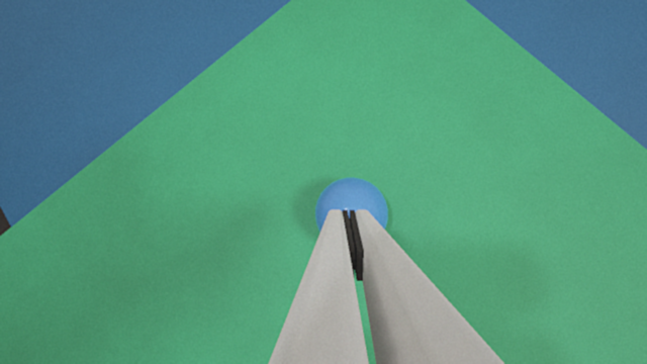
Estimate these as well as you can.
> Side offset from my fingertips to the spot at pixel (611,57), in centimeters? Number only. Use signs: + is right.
16.8
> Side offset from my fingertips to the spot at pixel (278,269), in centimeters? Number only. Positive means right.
-3.9
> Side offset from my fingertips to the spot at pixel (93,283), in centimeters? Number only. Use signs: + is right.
-17.7
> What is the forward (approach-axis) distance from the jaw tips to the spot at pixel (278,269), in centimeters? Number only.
8.6
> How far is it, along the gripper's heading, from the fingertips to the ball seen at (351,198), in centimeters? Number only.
5.8
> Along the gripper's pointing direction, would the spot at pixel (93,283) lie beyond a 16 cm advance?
no
